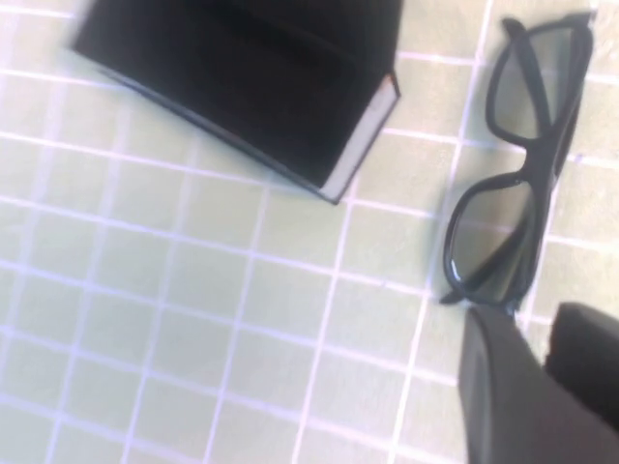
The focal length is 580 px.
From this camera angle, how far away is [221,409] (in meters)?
0.325

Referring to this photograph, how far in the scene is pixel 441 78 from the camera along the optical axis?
30.5 centimetres

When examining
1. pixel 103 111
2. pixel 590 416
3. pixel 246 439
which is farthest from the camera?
pixel 103 111

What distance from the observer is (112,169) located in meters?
0.350

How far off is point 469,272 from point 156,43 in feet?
0.654

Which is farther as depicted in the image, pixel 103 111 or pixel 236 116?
pixel 103 111

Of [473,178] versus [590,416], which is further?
[473,178]

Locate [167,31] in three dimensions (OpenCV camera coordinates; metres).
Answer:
(-0.072, -0.110, 0.303)

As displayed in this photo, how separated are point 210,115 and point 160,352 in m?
0.137

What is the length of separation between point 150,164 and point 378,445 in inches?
7.93

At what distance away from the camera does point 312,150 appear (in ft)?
0.930

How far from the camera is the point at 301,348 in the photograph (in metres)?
0.318

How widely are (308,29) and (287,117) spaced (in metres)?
0.042

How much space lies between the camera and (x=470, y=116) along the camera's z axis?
0.988ft

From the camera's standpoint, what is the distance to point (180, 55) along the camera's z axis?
0.302m

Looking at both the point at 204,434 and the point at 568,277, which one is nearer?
the point at 568,277

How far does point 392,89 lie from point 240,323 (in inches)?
5.86

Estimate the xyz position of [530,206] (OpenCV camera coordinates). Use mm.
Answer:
(110, -19, 292)

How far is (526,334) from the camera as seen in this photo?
0.291m

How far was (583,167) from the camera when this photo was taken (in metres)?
0.287

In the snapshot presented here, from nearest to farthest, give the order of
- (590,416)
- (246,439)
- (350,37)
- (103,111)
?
(590,416) → (350,37) → (246,439) → (103,111)

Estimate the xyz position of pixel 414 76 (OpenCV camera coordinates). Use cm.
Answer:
(5.6, -8.8, 30.9)

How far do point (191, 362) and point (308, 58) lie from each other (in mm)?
175
